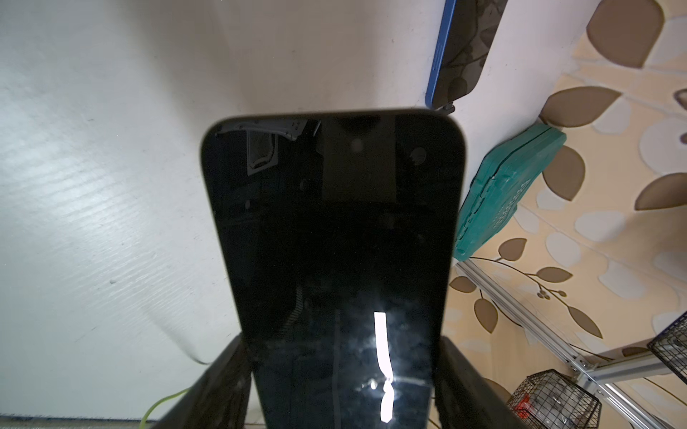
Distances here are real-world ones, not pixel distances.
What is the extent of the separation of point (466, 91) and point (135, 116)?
267 mm

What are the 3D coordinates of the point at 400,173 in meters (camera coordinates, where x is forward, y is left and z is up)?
(0.069, -0.017, 0.011)

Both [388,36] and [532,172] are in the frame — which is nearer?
[388,36]

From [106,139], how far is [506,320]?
0.958 meters

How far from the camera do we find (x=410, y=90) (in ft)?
0.668

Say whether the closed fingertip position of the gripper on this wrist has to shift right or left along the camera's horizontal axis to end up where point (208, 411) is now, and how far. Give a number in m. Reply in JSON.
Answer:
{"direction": "left", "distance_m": 0.037}

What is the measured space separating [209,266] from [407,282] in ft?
0.523

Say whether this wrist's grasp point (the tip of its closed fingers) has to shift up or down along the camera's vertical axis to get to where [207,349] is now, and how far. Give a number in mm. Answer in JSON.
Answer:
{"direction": "down", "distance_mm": 76}

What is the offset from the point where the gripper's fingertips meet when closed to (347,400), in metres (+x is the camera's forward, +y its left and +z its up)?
(0.001, -0.002, -0.020)

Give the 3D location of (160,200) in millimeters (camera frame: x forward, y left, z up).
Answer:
(132, 100, 7)

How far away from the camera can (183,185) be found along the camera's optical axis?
0.444 feet

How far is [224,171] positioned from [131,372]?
22.7cm

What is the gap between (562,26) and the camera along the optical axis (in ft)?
0.992

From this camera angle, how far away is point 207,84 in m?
0.114

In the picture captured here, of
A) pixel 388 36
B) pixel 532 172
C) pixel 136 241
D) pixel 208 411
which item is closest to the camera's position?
pixel 208 411

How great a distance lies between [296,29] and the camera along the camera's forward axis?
0.124 metres

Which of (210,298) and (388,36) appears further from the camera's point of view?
(210,298)

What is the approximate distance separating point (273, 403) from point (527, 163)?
446mm

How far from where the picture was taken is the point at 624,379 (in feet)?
1.821

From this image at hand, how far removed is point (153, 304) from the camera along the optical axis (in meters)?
0.169

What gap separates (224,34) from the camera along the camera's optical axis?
106 millimetres

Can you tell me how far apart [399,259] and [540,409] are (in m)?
0.684

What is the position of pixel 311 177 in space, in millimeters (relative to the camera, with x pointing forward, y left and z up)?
(70, 9, 10)

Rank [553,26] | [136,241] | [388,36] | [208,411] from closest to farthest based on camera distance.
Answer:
[208,411], [136,241], [388,36], [553,26]

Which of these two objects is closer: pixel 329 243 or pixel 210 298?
pixel 329 243

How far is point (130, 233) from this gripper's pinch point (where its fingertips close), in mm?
130

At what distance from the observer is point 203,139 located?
6.8 centimetres
